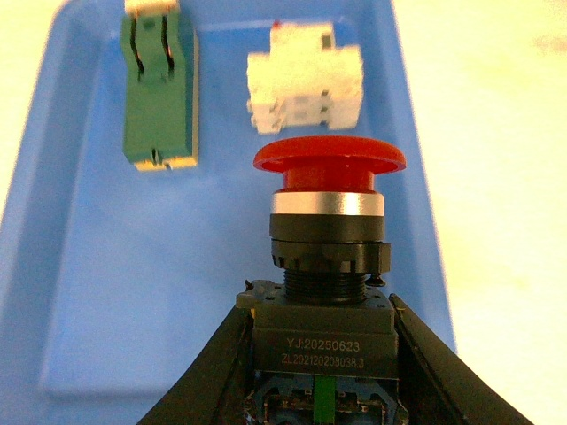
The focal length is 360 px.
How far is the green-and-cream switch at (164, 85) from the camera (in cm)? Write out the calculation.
Physical size ≈ 4.9 cm
Edges: (127, 85), (198, 85)
Size in the image = 198 - 127 = 71 px
Distance = focal length · physical size / size in the image = 360 · 4.9 / 71 = 24.8 cm
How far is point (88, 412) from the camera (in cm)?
20.3
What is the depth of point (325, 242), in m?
0.078
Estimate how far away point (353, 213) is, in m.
0.079
